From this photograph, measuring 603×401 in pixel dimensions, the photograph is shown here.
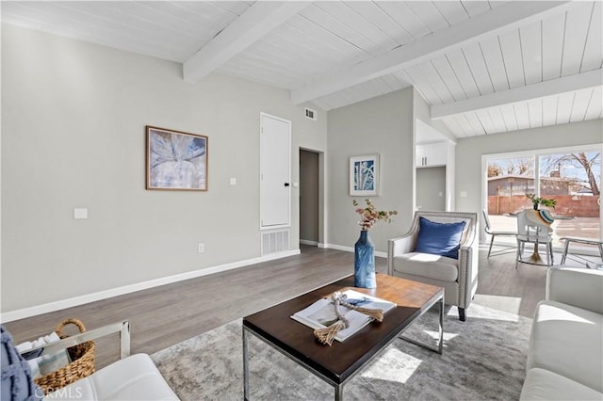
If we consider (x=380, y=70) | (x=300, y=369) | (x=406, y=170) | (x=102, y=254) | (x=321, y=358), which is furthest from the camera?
(x=406, y=170)

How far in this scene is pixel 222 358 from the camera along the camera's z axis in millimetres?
1808

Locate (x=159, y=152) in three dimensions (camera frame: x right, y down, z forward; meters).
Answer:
(-1.76, -0.60, 3.35)

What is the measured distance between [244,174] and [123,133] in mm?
1653

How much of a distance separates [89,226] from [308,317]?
272 centimetres

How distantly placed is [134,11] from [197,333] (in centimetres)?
298

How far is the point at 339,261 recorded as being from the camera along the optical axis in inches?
179

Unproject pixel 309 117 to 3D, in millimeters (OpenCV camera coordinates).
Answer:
(158, -1646, 5340)

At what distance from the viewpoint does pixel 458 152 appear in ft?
21.9

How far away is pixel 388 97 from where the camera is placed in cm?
474

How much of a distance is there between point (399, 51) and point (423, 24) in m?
0.46

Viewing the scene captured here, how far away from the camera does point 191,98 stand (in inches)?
144

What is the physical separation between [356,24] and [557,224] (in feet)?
19.0

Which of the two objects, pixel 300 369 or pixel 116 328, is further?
pixel 300 369

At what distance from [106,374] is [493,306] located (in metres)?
3.09

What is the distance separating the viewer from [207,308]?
8.63ft

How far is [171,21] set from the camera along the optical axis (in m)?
2.75

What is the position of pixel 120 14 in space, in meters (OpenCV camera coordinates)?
(-1.73, -1.77, 2.57)

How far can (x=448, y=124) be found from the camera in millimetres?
5898

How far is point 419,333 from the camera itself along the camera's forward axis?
6.89 feet

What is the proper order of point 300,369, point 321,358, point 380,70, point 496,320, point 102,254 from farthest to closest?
point 380,70 → point 102,254 → point 496,320 → point 300,369 → point 321,358

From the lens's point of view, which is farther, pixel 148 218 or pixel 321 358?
pixel 148 218

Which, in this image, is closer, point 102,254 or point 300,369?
point 300,369
